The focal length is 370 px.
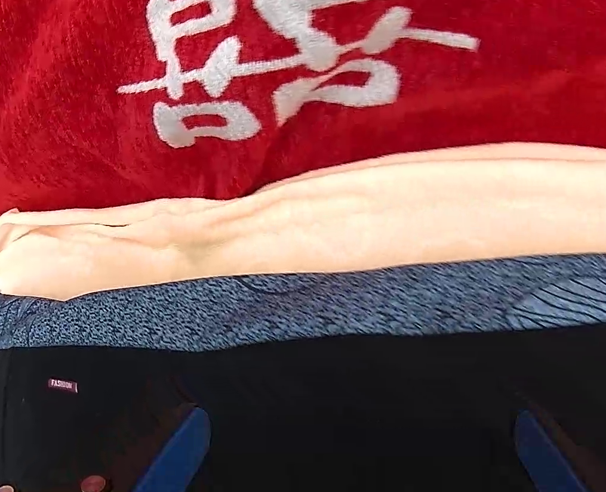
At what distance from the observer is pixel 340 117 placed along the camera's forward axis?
132mm

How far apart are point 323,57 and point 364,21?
0.063 ft

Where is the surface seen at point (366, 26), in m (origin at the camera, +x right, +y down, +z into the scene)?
(0.017, -0.070, 0.099)

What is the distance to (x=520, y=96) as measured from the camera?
4.44 inches

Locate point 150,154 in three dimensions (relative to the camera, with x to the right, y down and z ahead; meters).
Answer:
(-0.071, -0.043, 0.155)

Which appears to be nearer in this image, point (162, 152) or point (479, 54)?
point (479, 54)

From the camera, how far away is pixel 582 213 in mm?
128

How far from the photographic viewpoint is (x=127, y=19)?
108mm

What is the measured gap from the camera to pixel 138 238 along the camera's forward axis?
189 mm

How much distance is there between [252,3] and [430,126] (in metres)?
0.081

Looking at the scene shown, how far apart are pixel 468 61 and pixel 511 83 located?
19mm

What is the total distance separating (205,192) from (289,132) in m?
0.055

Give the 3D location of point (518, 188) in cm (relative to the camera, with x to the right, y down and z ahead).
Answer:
(9.0, -2.7, 13.5)

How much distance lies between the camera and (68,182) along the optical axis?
0.173m

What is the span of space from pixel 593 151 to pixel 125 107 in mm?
206

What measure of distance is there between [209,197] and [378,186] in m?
0.080

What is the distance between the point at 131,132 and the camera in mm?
145

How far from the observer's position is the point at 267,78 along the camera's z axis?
0.390ft

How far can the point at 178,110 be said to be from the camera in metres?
0.133
